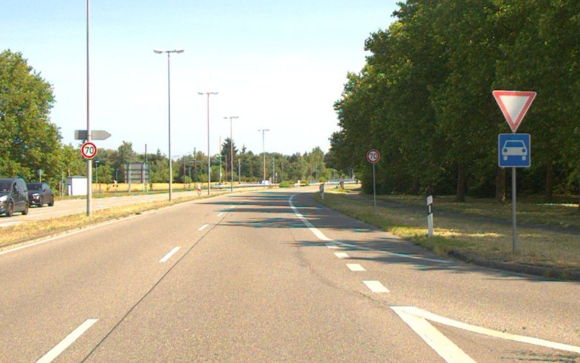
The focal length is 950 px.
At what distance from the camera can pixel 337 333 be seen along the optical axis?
9.66 meters

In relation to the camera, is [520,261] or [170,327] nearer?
[170,327]

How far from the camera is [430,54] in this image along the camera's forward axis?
60.5 meters

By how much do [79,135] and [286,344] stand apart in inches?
1138

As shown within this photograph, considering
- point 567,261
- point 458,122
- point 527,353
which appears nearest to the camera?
point 527,353

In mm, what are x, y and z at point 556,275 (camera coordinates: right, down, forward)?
(4307, 1457, 15482)

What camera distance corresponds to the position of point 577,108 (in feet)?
104

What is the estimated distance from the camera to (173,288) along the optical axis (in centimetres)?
1364

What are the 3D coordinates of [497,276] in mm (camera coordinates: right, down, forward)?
(3334, 1462, 15418)

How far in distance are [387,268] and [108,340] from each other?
8.25 meters

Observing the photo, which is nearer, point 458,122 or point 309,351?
point 309,351

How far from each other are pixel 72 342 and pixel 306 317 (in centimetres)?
293

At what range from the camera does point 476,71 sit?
48373mm

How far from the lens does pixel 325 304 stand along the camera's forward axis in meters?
11.9

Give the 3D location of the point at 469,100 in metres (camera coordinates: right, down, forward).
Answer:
(8.99, -3.87, 47.81)

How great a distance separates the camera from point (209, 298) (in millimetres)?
12536

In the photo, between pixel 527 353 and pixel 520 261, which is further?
pixel 520 261

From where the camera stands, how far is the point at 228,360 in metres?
8.17

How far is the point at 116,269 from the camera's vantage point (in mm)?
16679

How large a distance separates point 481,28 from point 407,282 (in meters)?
32.3

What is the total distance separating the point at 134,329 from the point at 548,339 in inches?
164

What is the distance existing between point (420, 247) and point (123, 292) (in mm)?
10647

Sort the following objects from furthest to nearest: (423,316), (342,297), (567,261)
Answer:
(567,261)
(342,297)
(423,316)
